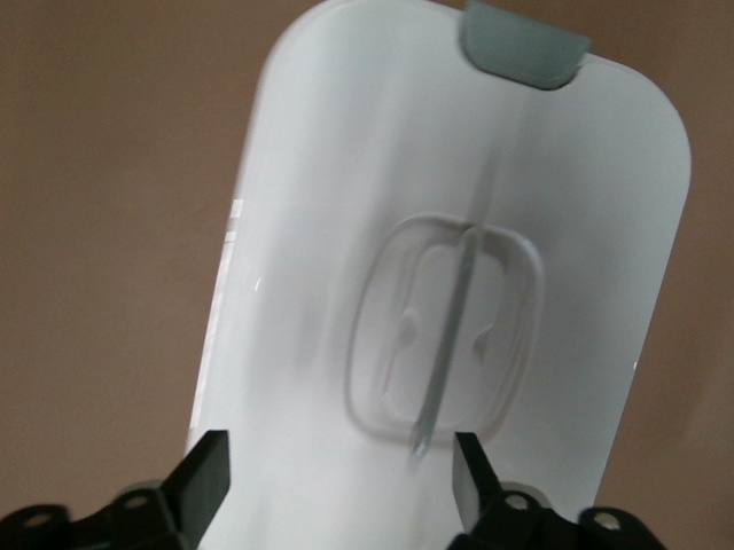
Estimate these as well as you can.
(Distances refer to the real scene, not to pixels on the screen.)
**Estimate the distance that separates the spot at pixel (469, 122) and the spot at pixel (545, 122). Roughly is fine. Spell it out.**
forty millimetres

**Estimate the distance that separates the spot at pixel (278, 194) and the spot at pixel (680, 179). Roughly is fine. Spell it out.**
two hundred thirteen millimetres

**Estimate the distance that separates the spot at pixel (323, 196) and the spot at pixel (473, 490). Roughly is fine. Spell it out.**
one hundred forty-four millimetres

